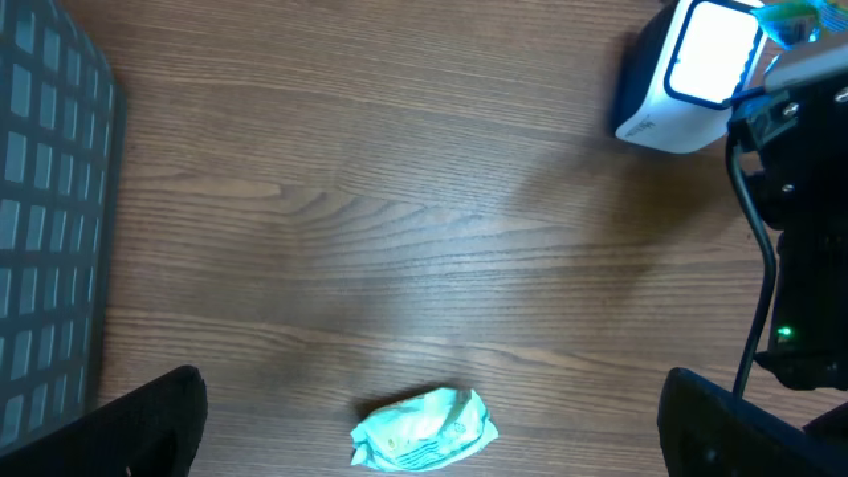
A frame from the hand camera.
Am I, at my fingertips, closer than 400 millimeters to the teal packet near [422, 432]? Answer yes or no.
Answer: yes
